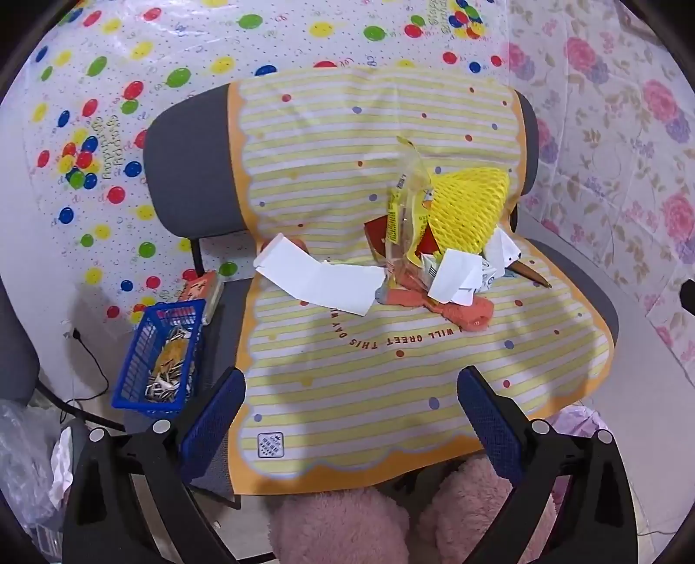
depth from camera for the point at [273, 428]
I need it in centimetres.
25 cm
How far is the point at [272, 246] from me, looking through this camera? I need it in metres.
0.42 m
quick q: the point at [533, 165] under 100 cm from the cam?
yes
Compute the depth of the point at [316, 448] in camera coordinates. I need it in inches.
9 in
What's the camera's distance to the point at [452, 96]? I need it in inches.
15 in
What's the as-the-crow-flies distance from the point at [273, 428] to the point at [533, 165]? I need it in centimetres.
69 cm
